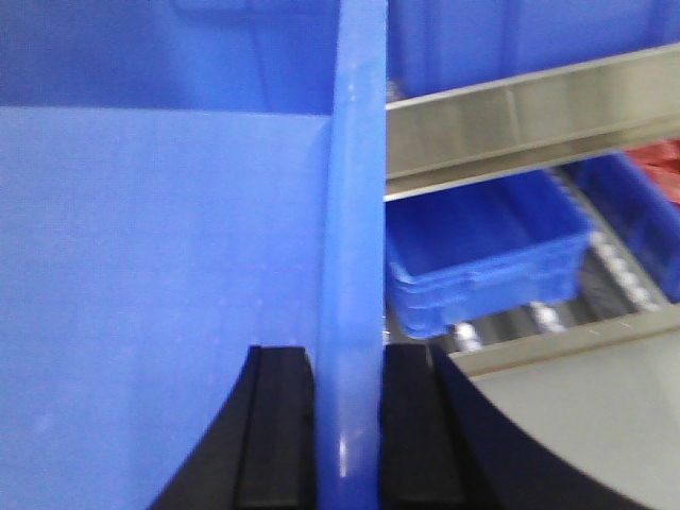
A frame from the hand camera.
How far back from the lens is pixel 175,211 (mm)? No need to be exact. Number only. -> 307
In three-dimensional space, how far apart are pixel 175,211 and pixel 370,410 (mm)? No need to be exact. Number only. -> 236
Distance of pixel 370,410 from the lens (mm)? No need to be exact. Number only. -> 99
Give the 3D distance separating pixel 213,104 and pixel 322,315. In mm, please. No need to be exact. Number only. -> 234
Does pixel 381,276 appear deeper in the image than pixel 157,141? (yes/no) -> No.
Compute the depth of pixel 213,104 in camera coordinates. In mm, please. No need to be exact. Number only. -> 321
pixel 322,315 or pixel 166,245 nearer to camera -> pixel 322,315
